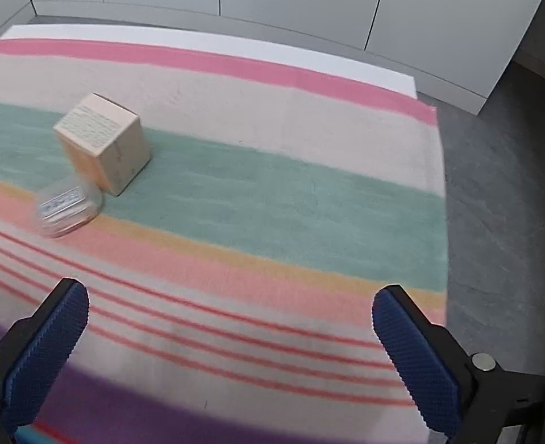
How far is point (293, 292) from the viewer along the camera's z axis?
0.733ft

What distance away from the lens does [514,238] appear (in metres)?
0.80

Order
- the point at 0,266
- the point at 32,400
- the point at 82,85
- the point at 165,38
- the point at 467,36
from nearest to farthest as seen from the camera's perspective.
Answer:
the point at 32,400 < the point at 0,266 < the point at 82,85 < the point at 165,38 < the point at 467,36

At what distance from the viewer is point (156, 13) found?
3.227ft

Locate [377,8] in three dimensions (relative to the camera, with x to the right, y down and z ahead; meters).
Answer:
(0.306, -0.564, 0.795)

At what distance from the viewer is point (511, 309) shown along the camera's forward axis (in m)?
0.71

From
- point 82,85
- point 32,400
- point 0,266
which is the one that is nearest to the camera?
point 32,400

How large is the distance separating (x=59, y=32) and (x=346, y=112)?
35.4 cm

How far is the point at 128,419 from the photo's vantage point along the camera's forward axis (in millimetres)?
174

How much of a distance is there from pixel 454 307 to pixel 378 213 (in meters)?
0.60

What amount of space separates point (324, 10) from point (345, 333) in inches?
36.27

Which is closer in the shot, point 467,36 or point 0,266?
point 0,266

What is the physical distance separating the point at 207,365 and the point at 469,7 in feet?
3.23

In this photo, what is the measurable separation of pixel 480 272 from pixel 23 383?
90.0 centimetres

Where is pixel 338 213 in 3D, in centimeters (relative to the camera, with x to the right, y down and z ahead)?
(4.8, -0.6, 25.3)

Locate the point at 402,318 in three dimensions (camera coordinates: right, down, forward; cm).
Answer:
(3.8, 2.9, 9.5)

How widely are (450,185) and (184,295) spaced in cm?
84.8

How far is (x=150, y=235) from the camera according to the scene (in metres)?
0.23

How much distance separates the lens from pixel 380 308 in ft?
0.36

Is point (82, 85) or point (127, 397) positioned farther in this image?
point (82, 85)

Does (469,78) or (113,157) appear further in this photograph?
(469,78)

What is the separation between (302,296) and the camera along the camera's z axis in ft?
0.73

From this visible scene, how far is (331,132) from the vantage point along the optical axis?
28.7 centimetres
